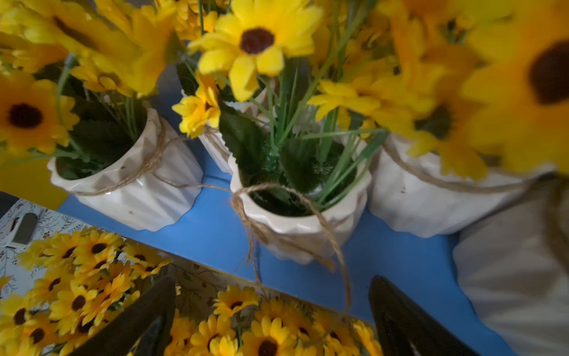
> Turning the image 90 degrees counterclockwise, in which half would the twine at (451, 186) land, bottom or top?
top
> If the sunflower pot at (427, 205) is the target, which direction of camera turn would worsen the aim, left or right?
left
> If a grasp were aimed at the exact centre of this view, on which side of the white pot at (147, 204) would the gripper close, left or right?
right
